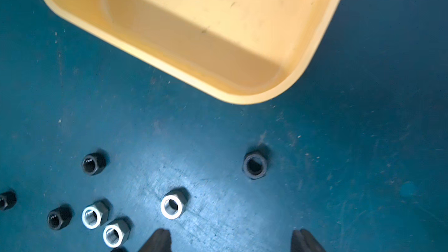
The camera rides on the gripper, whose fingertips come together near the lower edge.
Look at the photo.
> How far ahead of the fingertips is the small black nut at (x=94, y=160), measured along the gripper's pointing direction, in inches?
5.0
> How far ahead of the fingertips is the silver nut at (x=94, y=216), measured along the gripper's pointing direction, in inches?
4.3
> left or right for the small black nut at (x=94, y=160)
left
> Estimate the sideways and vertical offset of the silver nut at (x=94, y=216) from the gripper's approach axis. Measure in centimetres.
left: 15.3 and down: 10.9
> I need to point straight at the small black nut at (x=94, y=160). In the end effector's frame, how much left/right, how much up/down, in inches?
left: 5.8 and down: 2.0
